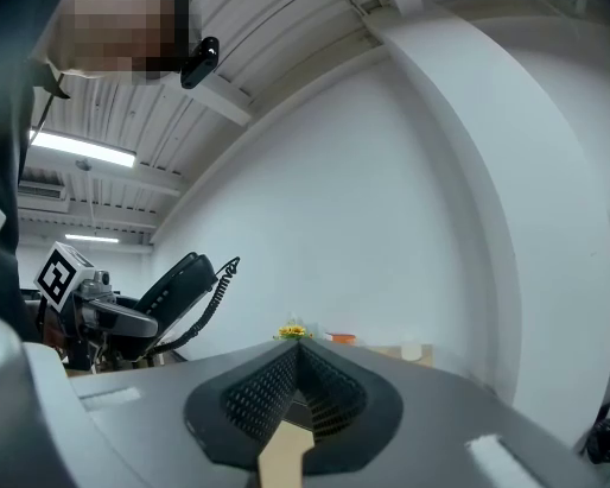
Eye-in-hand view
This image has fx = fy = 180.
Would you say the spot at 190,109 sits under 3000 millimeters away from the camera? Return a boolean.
True
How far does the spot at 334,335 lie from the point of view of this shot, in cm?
Around 83.6 centimeters
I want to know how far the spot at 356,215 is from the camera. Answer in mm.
Around 960 millimeters
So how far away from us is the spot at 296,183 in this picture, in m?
Around 1.214 meters
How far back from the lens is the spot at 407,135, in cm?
Around 83.1 centimeters
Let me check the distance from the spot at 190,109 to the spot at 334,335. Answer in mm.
Around 2204 millimeters
